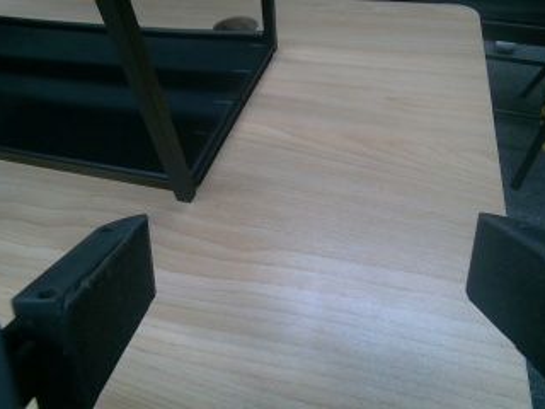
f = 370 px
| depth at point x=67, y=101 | 31.0 centimeters |
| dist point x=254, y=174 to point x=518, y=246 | 19.0 centimeters |
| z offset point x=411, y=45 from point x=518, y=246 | 27.6 centimeters |
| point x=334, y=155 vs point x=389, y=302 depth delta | 7.6 centimeters |
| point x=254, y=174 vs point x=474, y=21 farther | point x=474, y=21 |
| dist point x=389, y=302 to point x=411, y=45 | 27.5 centimeters |
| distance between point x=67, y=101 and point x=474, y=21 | 40.0 centimeters |
